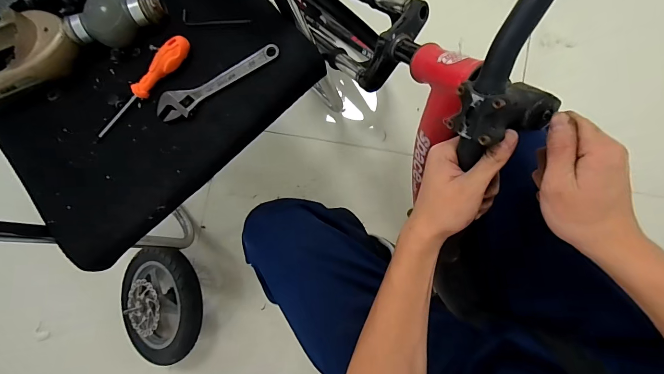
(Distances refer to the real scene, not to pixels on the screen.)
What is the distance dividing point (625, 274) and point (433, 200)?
0.15 meters

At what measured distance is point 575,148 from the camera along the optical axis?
0.26m

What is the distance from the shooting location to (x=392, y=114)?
34.92 inches

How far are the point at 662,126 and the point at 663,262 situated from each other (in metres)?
0.93

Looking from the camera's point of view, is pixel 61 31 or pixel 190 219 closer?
pixel 61 31

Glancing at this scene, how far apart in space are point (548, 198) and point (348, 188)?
66.9cm

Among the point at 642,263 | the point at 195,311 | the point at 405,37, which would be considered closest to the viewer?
the point at 642,263

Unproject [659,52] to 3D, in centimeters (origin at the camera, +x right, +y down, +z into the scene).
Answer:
(86.3, -35.4, 87.1)

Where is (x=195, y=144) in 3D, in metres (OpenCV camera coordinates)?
(-0.192, -0.059, 0.466)

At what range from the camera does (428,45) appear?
0.40 m

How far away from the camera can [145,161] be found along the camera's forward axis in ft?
1.57

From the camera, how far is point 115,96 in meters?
0.49

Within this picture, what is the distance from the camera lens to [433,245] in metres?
0.32

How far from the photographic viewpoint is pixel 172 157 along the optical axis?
0.47 m

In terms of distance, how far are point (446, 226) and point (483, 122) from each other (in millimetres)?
98

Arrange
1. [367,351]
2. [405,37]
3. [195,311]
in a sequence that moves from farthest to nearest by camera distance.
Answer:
[195,311]
[405,37]
[367,351]

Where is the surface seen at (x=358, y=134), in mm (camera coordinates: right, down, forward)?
(73, -146, 926)

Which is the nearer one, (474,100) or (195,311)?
(474,100)

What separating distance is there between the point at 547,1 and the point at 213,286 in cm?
110.6

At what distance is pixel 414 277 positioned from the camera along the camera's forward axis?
0.32 metres

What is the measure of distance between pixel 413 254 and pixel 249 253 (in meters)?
0.23

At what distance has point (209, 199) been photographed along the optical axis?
0.93 metres

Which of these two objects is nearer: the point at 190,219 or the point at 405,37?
the point at 405,37
